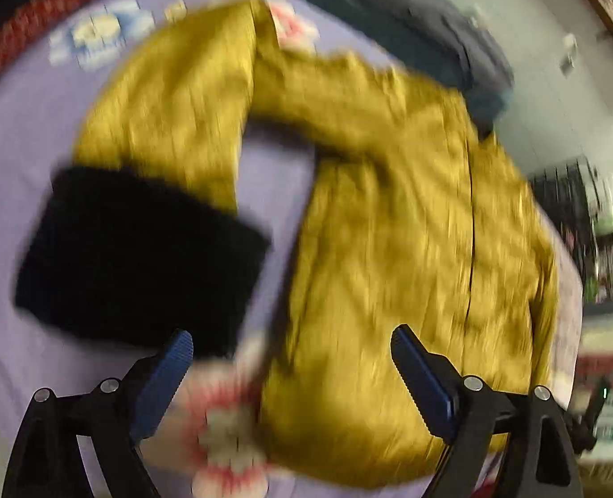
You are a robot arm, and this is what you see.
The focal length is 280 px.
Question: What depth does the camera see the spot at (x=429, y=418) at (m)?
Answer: 0.071 meters

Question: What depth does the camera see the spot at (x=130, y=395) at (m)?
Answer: 0.057 meters

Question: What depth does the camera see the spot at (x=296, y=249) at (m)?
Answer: 0.208 meters

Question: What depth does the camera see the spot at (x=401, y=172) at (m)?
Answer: 0.236 meters

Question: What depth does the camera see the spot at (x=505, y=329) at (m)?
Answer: 0.294 meters

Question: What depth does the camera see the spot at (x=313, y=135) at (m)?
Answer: 0.227 meters

